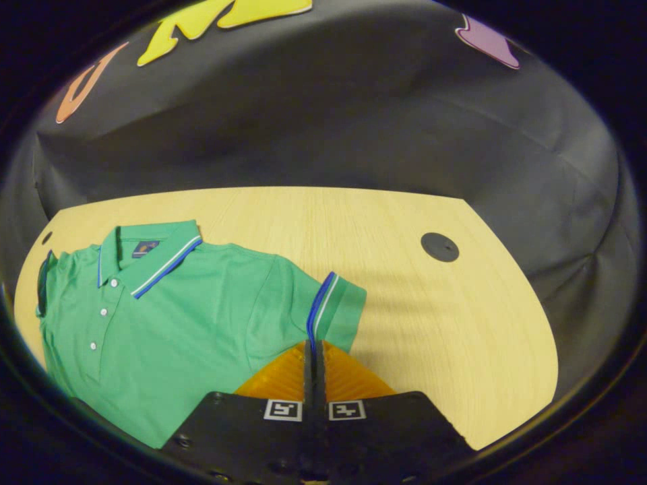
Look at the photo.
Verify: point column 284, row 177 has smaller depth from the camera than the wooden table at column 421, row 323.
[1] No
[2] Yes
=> 1
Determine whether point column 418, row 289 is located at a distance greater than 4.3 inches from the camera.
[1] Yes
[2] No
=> 1
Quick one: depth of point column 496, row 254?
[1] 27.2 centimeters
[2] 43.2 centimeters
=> 1
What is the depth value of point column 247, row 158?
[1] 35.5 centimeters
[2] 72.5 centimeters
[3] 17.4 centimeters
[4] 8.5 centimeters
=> 1
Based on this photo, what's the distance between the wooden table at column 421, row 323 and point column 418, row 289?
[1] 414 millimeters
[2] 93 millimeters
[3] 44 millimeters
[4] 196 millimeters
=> 3
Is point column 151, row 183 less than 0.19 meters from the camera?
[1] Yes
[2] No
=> 2
